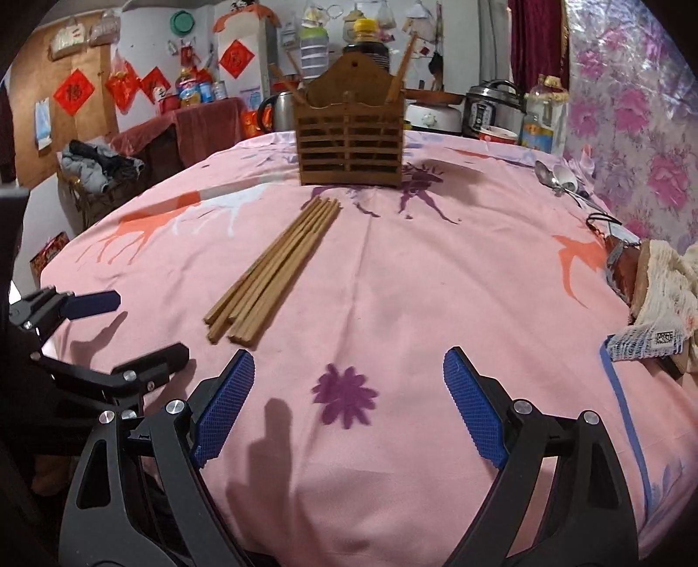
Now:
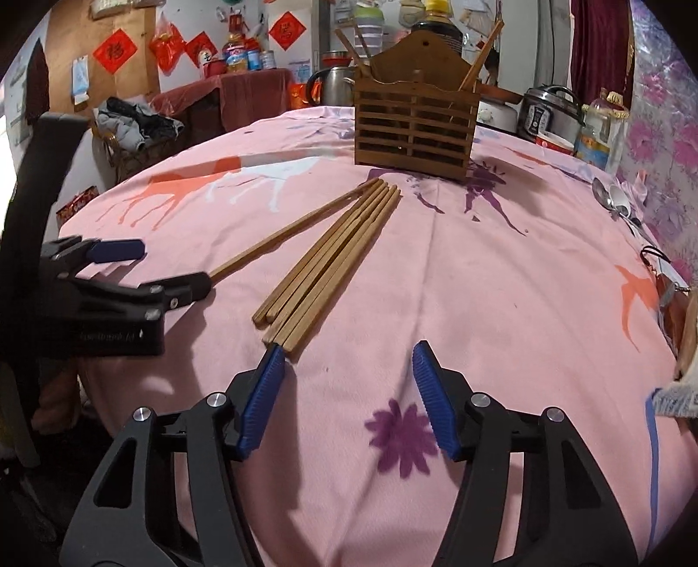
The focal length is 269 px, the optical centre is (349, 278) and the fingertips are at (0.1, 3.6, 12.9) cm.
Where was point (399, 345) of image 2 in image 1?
[337, 325]
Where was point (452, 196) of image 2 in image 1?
[388, 201]
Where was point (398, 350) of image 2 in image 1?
[336, 328]
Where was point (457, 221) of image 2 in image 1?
[391, 221]
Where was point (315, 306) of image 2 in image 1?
[266, 305]
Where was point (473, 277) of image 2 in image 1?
[404, 265]
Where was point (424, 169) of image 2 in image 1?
[362, 180]
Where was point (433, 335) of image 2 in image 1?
[366, 315]
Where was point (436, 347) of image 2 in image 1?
[370, 325]
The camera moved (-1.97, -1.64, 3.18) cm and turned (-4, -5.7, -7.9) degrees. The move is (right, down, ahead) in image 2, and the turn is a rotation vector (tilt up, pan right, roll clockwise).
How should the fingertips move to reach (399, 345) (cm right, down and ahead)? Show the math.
Match in image 1: (337, 325)
Lens distortion: small
With the camera's turn undone = (337, 325) rotated by (4, 5.7, 7.9) degrees = (359, 306)
Parallax in x = 359 - 399 = -40 px
Pixels from centre = 359 - 349 = 10 px
Depth = (focal length * move right - pixels from centre * move ahead) / parallax = (269 * (-1.97) - 10 * 3.18) / (-40) = (-529.93 - 31.8) / (-40) = -561.73 / (-40) = 14.0 cm
Right of the camera = (x - centre x) * depth / focal length = (399 - 349) * 14.0 / 269 = 2.6 cm
Down from the camera = (y - centre y) * depth / focal length = (345 - 278) * 14.0 / 269 = 3.5 cm
Offset = (right, down, depth) - fingertips = (2.6, 3.5, 14.0) - (0.1, 3.6, 12.9) = (2.5, -0.1, 1.1) cm
Between the fingers? maybe
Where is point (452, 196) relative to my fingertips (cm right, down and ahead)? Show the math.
Match in image 1: (388, 201)
Lens distortion: too large to triangulate
Estimated depth ≈ 25.6 cm
Right of the camera ≈ 10.7 cm
Down from the camera ≈ -8.6 cm
Offset = (right, down, depth) - fingertips = (10.7, -8.6, 25.6) - (0.1, 3.6, 12.9) = (10.6, -12.2, 12.7) cm
Between the fingers? no
